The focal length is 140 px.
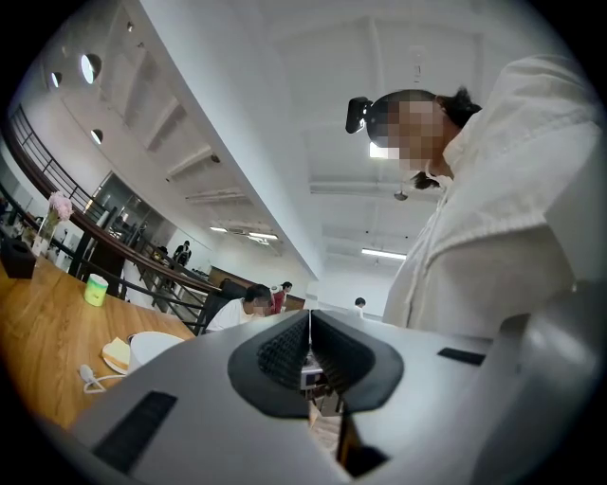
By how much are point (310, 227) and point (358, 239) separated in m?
1.580

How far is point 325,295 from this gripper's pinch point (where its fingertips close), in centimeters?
463.3

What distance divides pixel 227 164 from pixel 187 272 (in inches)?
65.67

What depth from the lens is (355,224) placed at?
3548 mm

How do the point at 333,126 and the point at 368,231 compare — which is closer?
the point at 333,126

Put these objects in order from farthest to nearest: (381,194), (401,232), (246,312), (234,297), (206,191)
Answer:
(206,191) → (401,232) → (381,194) → (234,297) → (246,312)

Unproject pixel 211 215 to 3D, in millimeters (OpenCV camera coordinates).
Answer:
(-4225, -1190, 5777)

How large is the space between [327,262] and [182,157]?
19.381 ft

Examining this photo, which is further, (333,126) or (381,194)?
(381,194)

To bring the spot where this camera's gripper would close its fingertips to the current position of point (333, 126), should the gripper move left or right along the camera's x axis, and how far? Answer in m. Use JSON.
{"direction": "right", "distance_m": 0.439}

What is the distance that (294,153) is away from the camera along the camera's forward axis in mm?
2235

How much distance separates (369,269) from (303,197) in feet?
10.623

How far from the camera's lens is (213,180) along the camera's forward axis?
12.377ft

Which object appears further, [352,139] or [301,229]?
[301,229]

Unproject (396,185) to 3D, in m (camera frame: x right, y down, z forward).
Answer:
(1.658, -1.026, 2.237)

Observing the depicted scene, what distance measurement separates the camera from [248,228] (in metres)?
5.454

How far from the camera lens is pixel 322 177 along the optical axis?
279.8 cm

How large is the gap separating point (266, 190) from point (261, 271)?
13.673 ft

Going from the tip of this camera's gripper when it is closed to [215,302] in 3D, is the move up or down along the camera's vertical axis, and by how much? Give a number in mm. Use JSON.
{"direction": "down", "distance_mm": 510}

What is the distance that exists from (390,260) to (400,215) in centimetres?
175.8

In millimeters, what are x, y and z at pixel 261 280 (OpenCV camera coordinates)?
(-1645, 1475, 5136)

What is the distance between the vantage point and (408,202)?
98.30 inches

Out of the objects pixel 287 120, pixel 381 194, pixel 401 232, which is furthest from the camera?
pixel 401 232

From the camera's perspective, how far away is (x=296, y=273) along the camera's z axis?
5.035 metres

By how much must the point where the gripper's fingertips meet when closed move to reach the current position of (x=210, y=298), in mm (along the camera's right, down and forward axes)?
(-905, 488, 1044)

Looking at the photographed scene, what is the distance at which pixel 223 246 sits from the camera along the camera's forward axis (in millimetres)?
6304

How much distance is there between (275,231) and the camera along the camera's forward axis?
2368 mm
